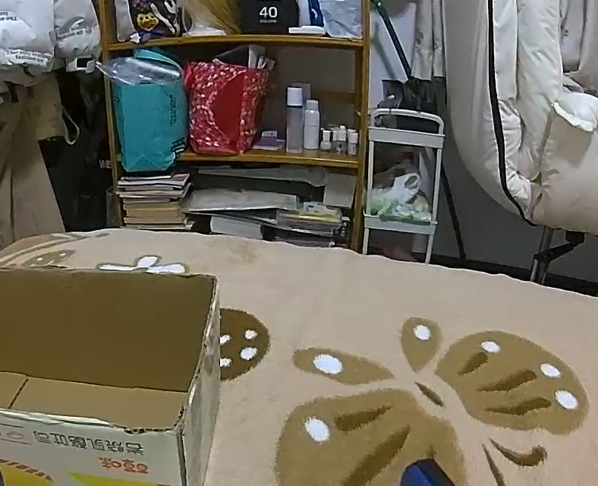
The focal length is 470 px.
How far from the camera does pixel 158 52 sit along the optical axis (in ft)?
3.69

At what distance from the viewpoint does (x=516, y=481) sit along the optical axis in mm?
293

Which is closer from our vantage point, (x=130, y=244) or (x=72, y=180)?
(x=130, y=244)

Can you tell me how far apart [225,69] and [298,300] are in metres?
0.82

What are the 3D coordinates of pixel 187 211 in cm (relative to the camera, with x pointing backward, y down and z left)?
(-127.0, -9.1, 30.3)

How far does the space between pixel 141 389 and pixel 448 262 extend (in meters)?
1.33

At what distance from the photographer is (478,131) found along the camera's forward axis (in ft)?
2.91

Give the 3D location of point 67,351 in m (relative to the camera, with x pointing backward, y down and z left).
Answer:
(-0.330, 0.083, 0.182)

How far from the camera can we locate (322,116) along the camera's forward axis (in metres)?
1.36

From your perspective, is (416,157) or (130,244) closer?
(130,244)

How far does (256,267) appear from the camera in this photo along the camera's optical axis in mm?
586

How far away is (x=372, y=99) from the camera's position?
50.87 inches

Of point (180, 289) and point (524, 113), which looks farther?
point (524, 113)

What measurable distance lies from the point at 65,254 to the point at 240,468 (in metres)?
0.46

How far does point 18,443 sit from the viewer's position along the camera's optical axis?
185 mm

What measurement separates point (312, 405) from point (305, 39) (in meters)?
0.99

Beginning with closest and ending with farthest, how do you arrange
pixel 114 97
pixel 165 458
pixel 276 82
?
pixel 165 458
pixel 114 97
pixel 276 82

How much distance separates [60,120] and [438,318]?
1.13m

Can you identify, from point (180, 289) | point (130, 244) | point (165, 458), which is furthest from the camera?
point (130, 244)

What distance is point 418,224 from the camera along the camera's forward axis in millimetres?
1197

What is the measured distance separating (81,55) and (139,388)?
0.99 meters

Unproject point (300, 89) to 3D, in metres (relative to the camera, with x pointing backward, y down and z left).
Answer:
(-1.209, -0.411, -0.016)

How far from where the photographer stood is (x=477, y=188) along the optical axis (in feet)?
4.69
